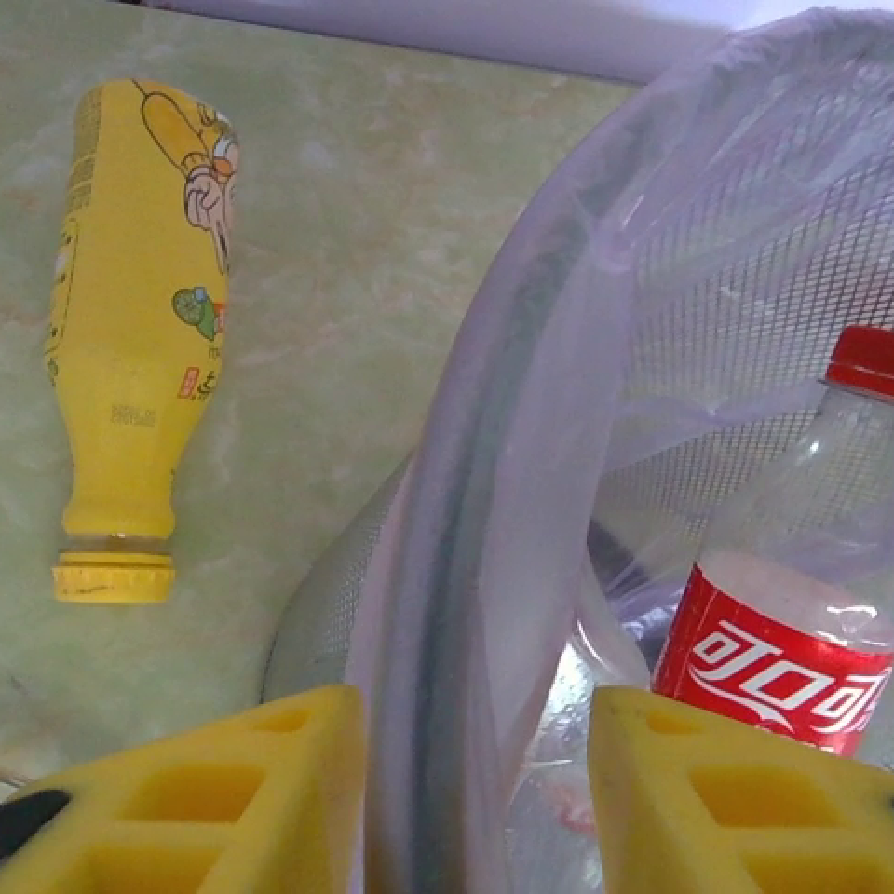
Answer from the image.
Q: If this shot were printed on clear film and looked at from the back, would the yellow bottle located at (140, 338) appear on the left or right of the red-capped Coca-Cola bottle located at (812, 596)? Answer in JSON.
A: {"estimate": "right"}
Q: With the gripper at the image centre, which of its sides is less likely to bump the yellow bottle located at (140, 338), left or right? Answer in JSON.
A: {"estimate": "right"}
